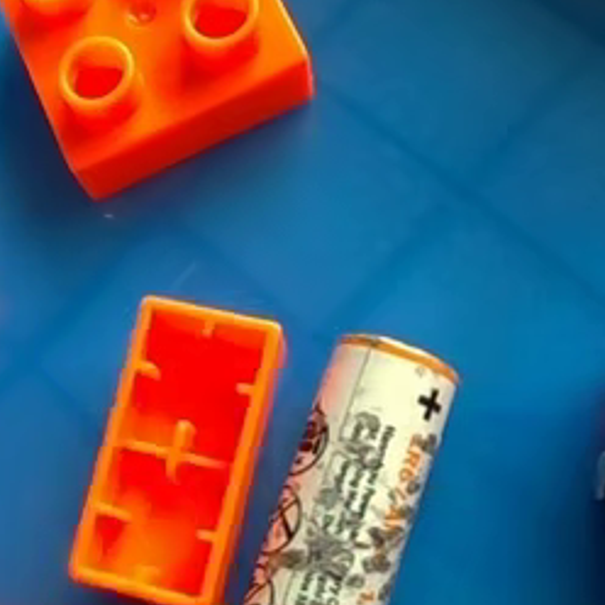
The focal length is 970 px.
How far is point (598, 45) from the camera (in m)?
0.12
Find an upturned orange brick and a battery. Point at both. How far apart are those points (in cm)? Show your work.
Upturned orange brick: pixel (176, 454), depth ≈ 10.5 cm
Battery: pixel (332, 564), depth ≈ 9.4 cm
Offset across the image ≈ 1.8 cm
Depth offset = 10.5 - 9.4 = 1.1 cm
Distance = √(offset across the image² + depth offset²) = √(1.8² + 1.1²) = 2.1 cm
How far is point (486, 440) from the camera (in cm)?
10.9
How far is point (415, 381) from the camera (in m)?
0.10
